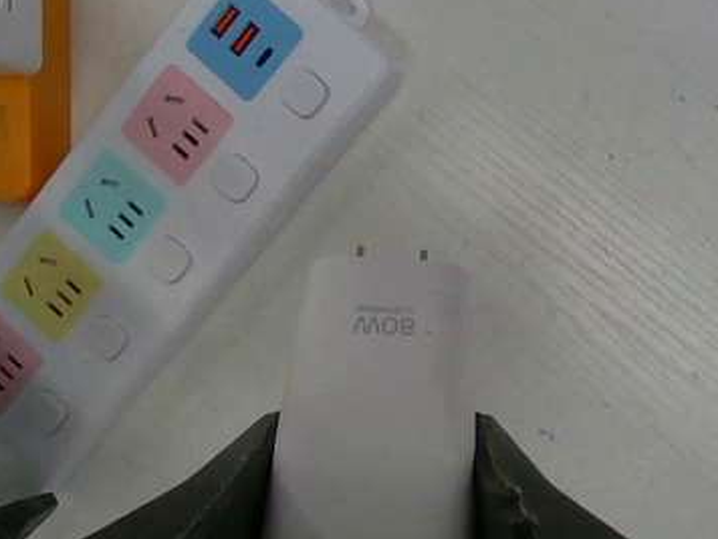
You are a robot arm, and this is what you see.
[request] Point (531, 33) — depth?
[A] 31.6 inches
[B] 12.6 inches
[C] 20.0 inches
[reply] [B]
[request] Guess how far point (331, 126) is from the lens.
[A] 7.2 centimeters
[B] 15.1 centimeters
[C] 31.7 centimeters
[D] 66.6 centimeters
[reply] [C]
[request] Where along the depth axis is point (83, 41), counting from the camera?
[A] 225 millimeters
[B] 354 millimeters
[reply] [B]
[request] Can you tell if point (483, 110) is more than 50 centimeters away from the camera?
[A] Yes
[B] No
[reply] [B]
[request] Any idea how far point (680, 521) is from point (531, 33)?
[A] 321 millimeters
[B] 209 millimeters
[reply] [B]
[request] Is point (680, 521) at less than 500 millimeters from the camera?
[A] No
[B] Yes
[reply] [B]
